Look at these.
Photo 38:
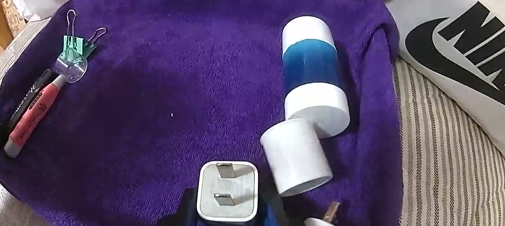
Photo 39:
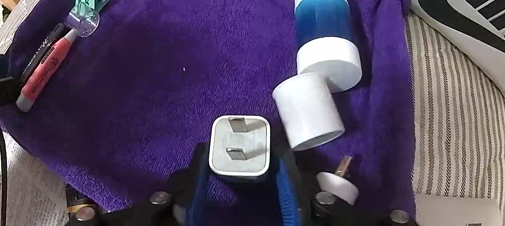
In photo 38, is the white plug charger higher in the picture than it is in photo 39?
no

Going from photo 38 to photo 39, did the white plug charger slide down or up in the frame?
up

